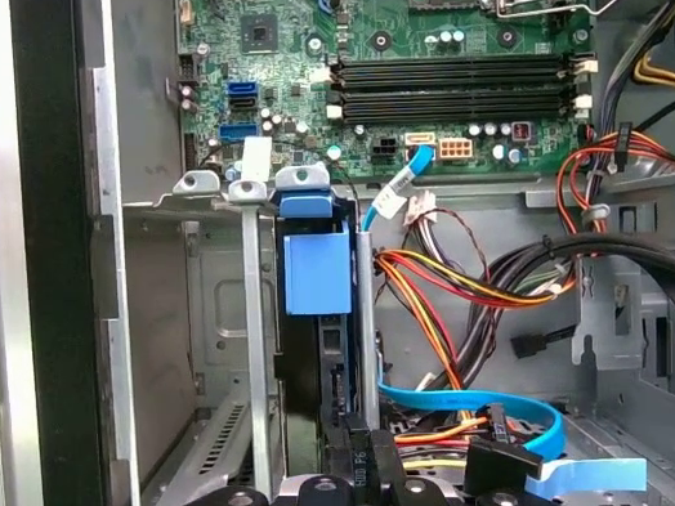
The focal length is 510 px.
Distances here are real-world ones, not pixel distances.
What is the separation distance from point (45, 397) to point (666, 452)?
0.28 metres

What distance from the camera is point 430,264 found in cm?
25.6

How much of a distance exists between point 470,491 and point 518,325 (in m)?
0.23

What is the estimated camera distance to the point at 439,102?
300 mm

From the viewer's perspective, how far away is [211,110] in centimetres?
30.3

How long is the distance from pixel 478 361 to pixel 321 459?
4.55 inches

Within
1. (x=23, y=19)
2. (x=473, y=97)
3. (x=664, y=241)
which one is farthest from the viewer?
(x=473, y=97)

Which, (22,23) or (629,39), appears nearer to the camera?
(22,23)

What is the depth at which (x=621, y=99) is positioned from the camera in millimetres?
316

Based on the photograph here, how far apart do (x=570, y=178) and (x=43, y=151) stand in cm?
26.5

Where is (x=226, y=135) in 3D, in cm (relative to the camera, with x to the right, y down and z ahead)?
(-6.6, -6.9, 30.1)

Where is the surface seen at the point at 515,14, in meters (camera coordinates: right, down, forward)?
(0.104, -0.139, 0.297)

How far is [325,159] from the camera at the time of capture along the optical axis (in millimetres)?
303

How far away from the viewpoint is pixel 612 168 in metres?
0.29

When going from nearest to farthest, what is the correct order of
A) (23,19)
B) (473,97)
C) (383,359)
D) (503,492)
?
1. (503,492)
2. (23,19)
3. (473,97)
4. (383,359)

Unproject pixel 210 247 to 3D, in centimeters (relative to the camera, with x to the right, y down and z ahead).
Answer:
(-8.0, -0.3, 32.1)

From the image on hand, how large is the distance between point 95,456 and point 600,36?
0.35 metres

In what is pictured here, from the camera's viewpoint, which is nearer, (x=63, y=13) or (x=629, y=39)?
(x=63, y=13)

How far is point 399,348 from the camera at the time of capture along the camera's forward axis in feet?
1.06

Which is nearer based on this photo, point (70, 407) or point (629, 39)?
point (70, 407)

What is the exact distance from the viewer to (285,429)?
0.17m

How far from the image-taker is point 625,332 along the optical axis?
27.0 centimetres

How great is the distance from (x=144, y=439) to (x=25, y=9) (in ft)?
0.55
